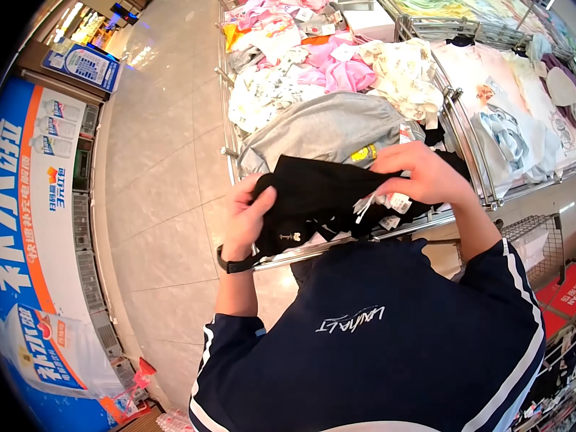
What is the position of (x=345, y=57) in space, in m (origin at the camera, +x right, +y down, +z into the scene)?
(0.180, -0.554, 0.603)

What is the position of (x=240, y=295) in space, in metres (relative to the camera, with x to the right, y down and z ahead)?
(-0.087, 0.139, 0.368)

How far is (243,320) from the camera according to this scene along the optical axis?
0.377 m

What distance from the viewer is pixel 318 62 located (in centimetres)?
59.8

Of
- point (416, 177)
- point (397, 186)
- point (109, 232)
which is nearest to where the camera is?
point (416, 177)

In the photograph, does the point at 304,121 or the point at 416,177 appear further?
the point at 304,121

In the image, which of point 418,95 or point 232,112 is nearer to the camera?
point 418,95

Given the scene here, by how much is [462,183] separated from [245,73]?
2.645 feet

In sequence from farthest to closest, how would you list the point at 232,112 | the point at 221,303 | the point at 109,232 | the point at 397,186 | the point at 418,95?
the point at 109,232 > the point at 232,112 > the point at 418,95 > the point at 221,303 > the point at 397,186

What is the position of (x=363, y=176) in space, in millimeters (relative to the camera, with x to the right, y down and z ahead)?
(92, -49, 259)

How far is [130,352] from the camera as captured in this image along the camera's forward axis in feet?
7.098

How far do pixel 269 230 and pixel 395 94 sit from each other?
57.9 cm

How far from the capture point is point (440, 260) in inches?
53.89

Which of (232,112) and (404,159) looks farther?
(232,112)

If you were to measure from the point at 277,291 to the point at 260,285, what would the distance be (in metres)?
0.177

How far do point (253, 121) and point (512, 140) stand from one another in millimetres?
871

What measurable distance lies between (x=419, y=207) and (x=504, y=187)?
1.249 feet

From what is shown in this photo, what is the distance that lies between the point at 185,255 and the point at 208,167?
770mm

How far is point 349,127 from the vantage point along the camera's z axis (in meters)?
0.552

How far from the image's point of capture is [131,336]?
2.188 meters

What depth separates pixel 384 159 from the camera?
0.826 feet

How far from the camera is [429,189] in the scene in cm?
22.1

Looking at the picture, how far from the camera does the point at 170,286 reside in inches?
73.41
